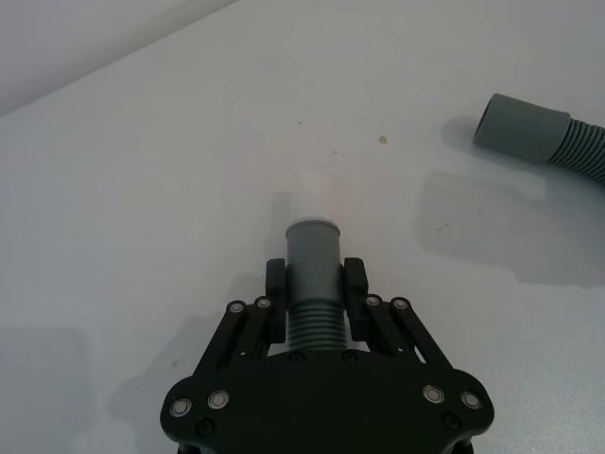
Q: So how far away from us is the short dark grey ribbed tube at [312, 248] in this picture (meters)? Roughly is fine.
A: 0.16 meters
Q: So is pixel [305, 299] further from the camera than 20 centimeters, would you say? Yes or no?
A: No
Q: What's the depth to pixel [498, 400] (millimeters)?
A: 156 millimeters
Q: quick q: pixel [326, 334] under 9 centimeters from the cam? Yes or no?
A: No
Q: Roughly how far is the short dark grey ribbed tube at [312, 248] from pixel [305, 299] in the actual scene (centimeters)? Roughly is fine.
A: 2 centimeters
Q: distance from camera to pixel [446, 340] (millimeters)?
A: 166 millimeters
